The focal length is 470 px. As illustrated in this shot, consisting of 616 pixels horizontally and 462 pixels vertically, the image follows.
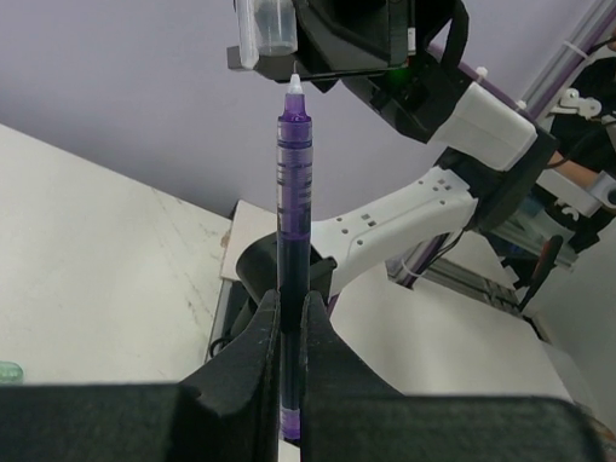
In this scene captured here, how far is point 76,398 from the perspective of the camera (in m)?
0.034

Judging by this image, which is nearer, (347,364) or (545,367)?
(347,364)

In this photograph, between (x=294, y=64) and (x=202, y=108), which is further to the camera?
(x=202, y=108)

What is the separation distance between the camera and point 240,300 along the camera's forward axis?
562 millimetres

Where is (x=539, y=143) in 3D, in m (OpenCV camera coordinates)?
(0.234, -0.089, 0.473)

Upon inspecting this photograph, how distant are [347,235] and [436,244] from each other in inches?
13.79

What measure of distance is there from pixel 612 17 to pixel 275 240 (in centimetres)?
51.5

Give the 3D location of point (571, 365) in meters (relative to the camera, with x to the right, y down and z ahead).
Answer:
(1.440, 0.736, 2.501)

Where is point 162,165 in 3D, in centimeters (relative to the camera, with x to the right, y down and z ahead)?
(-21.9, -9.9, 71.8)

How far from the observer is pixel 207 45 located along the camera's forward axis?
636mm

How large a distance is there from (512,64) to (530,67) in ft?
0.087

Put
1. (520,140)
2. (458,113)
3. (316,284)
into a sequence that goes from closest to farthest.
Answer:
(458,113) < (316,284) < (520,140)

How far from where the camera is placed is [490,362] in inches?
28.96

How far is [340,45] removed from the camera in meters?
0.158

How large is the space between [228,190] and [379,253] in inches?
13.82

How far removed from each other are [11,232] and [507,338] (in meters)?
0.770

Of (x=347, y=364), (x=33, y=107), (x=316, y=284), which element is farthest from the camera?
(x=33, y=107)

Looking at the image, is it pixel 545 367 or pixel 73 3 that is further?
pixel 545 367

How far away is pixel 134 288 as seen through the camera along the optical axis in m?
0.513

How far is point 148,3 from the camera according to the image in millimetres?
608

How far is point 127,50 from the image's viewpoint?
63.5 centimetres

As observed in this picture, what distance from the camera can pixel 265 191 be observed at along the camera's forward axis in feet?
2.451
